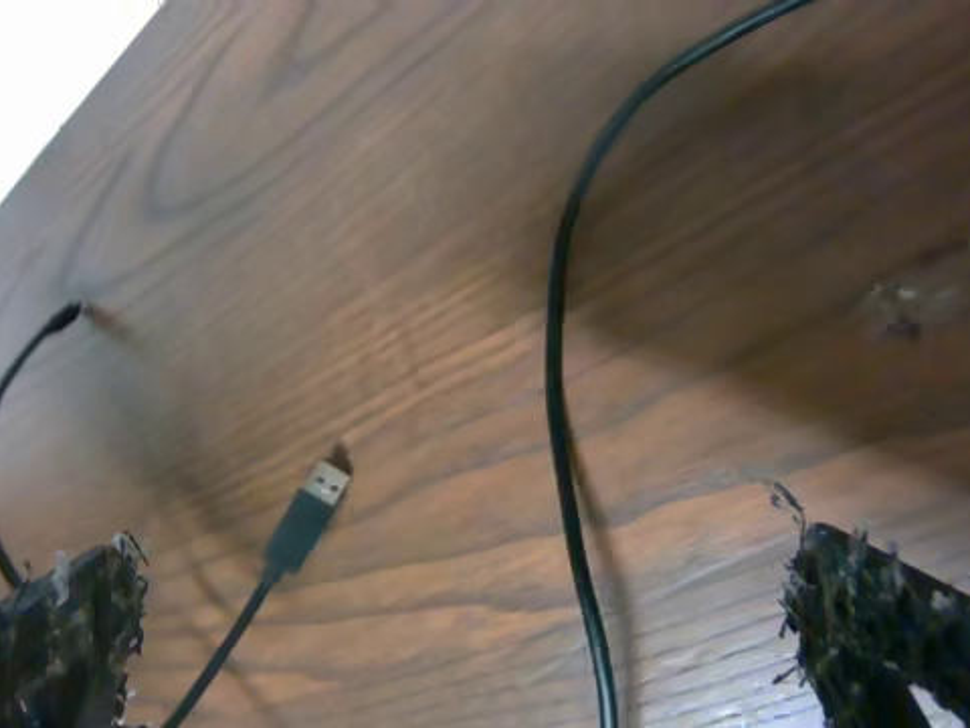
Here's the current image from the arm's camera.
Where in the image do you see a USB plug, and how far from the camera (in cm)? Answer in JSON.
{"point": [318, 496], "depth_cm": 24.6}
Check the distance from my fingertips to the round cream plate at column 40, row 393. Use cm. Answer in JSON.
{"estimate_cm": null}
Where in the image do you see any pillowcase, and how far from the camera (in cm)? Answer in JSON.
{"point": null, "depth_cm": null}
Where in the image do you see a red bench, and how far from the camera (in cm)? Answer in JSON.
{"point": null, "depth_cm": null}
